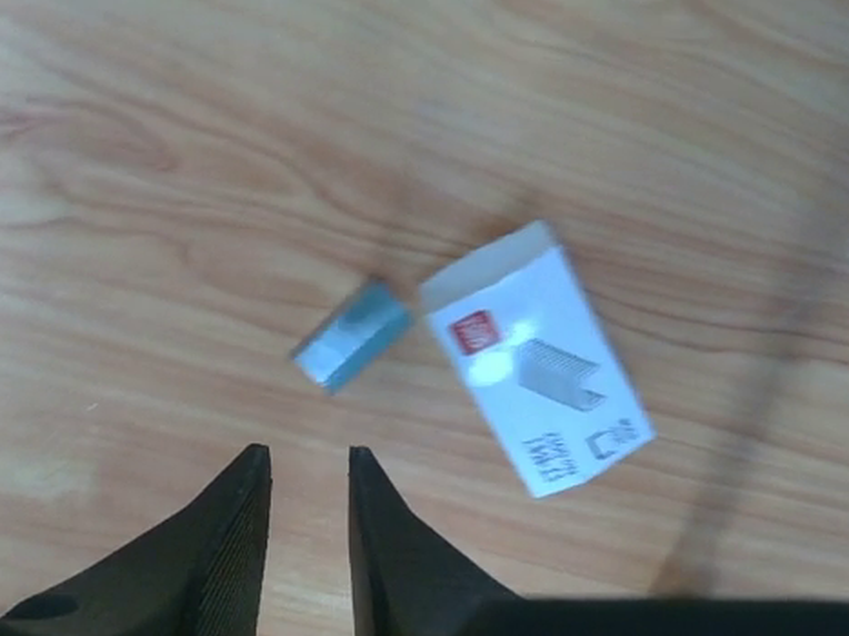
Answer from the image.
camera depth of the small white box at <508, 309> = 6 inches.
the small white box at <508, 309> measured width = 1 inch.
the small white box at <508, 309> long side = 2 inches.
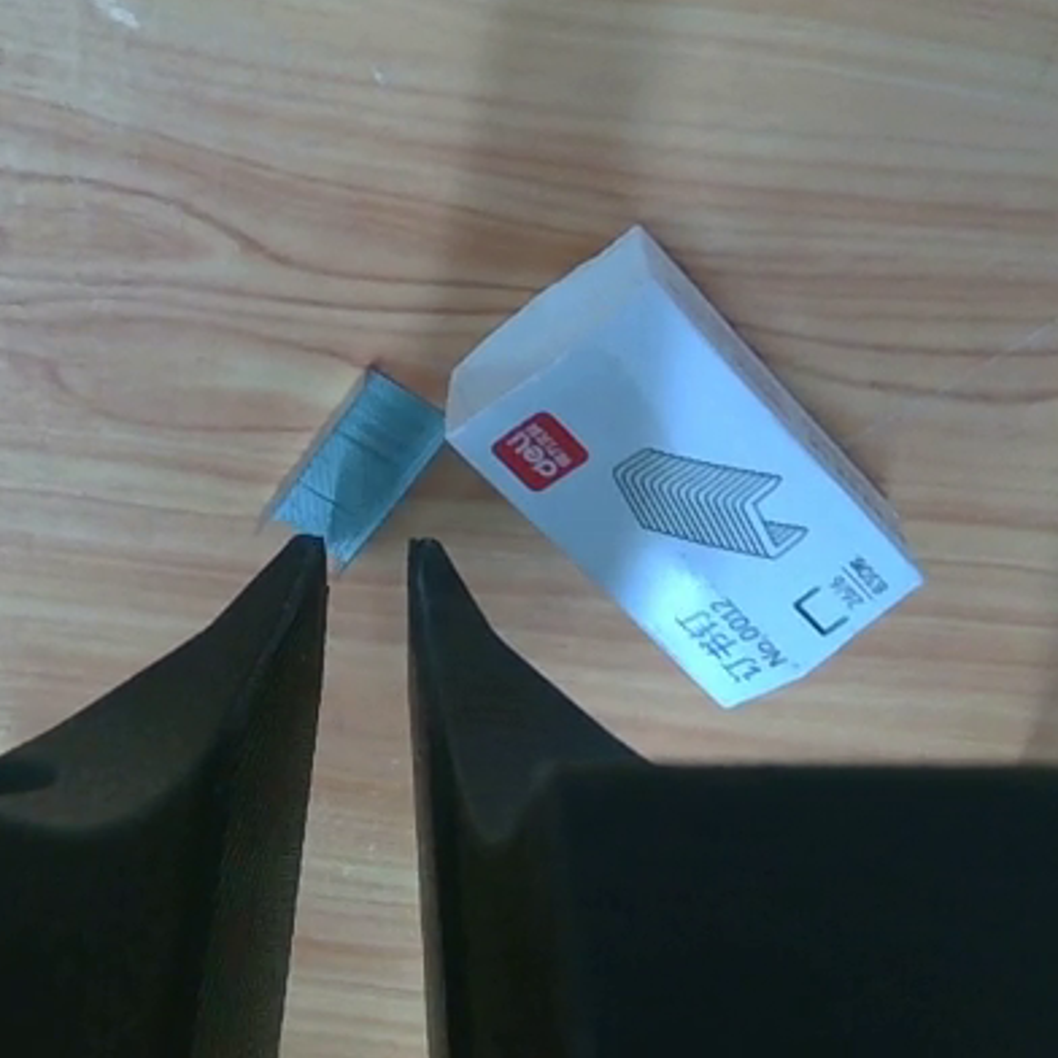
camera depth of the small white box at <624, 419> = 5 inches.
